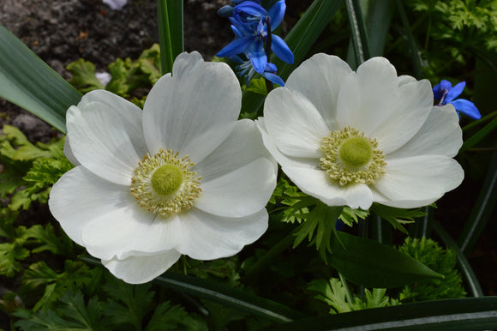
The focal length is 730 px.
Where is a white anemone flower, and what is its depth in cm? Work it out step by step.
Location: (165, 174)
Edges: (66, 232), (251, 121)
Apparent span = √((251 - 66)² + (232 - 121)²) = 216 px
Physical span ≈ 6.7 cm
Depth = focal length · physical span / apparent span = 730 · 6.7 / 216 = 22.6 cm
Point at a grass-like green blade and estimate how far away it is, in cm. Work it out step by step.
Location: (221, 295)
Edges: (80, 255), (303, 317)
Apparent span = √((303 - 80)² + (317 - 255)²) = 231 px
Physical span ≈ 7.8 cm
Depth = focal length · physical span / apparent span = 730 · 7.8 / 231 = 24.6 cm
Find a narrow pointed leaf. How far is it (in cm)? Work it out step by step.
Location: (375, 263)
Edges: (332, 251), (442, 277)
Apparent span = √((442 - 332)² + (277 - 251)²) = 113 px
Physical span ≈ 3.7 cm
Depth = focal length · physical span / apparent span = 730 · 3.7 / 113 = 23.9 cm
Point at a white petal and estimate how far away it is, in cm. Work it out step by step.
Location: (192, 107)
Edges: (154, 153), (226, 64)
Apparent span = √((226 - 154)² + (153 - 64)²) = 114 px
Physical span ≈ 3.5 cm
Depth = focal length · physical span / apparent span = 730 · 3.5 / 114 = 22.4 cm
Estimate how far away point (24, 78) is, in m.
0.254
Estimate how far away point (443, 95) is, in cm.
27.0
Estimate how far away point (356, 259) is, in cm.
24.0
